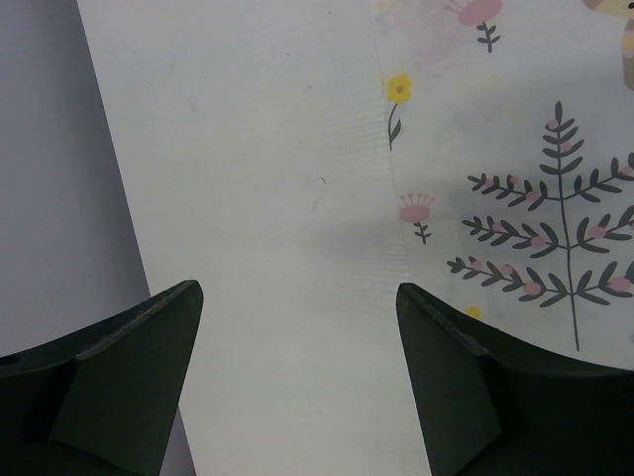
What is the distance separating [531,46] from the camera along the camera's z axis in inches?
6.58

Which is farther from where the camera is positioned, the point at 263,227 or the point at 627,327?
the point at 263,227

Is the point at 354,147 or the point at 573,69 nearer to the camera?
the point at 573,69

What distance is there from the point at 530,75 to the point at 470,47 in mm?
30

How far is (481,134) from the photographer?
18.6 centimetres

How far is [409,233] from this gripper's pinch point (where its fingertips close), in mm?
93

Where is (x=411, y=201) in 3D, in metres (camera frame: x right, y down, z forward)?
(0.054, -0.023, 0.212)

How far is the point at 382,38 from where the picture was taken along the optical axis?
19.7cm

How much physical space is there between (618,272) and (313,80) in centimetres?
18.1

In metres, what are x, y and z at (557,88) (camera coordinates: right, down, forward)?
(0.106, -0.068, 0.167)

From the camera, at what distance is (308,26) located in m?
0.214

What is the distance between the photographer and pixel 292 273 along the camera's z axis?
266 millimetres

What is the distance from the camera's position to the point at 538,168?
17.7cm

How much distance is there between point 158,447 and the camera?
0.110 meters

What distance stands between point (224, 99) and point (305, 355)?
186mm

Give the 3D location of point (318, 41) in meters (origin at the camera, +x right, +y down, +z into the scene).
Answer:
(0.003, -0.113, 0.214)

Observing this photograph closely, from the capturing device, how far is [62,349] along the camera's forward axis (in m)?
0.081

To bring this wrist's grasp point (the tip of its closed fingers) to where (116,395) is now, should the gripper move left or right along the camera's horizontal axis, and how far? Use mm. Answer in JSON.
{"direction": "left", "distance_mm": 39}

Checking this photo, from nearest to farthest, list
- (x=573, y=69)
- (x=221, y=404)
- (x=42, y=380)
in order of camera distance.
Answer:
(x=42, y=380) < (x=573, y=69) < (x=221, y=404)

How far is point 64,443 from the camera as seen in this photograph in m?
0.069

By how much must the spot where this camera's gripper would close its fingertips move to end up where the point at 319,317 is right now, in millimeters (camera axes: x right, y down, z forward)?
(10, 33, 116)

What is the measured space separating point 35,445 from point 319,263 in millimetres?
197

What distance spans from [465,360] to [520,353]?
12 millimetres

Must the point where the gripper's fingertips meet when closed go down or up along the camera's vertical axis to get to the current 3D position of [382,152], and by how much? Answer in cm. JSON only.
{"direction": "up", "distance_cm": 6.7}

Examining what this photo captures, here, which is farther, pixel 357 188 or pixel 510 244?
pixel 357 188

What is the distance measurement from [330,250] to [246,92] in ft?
0.373

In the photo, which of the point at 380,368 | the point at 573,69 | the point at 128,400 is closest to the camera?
the point at 128,400
